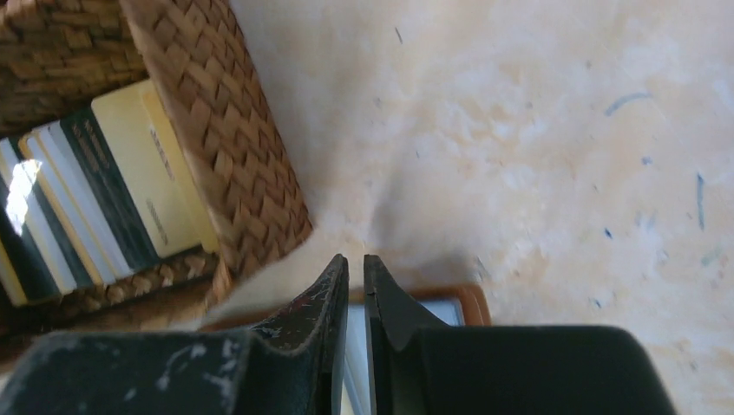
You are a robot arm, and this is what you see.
> Give the depth of the spot at (75, 367) relative to the camera.
[1] 1.8 centimetres [2] 3.1 centimetres
[2]
> does the spot at (81, 55) sit closer to the lens than the spot at (171, 175) does
[1] No [2] Yes
[2]
> Distance of the spot at (171, 175) relative to the spot at (20, 125)?
[1] 20.7 centimetres [2] 12.7 centimetres [3] 4.8 centimetres [4] 7.9 centimetres
[4]
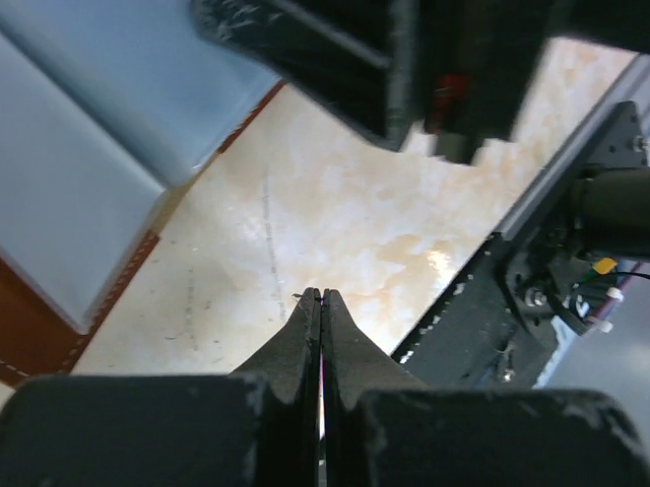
> Give the depth of the spot at (396, 304) relative to the camera.
[1] 109.3 centimetres [2] 23.3 centimetres [3] 10.7 centimetres [4] 50.4 centimetres
[2]
> does the spot at (492, 96) sit closer to the lens than the spot at (399, 157) does
[1] No [2] Yes
[2]
> Distance of the spot at (428, 349) relative to the spot at (492, 96)?
[1] 9.7 centimetres [2] 13.6 centimetres [3] 7.0 centimetres [4] 19.1 centimetres
[4]
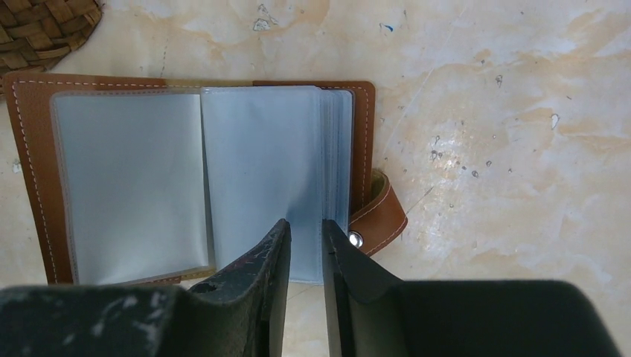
> Give the depth of the spot at (383, 57) relative to the camera.
[1] 14.5 centimetres [2] 9.8 centimetres [3] 21.5 centimetres [4] 32.0 centimetres
[1]
> Distance of the spot at (100, 93) relative to the spot at (252, 136)?
[1] 7.1 centimetres [2] 3.5 centimetres [3] 0.8 centimetres [4] 1.7 centimetres
[1]
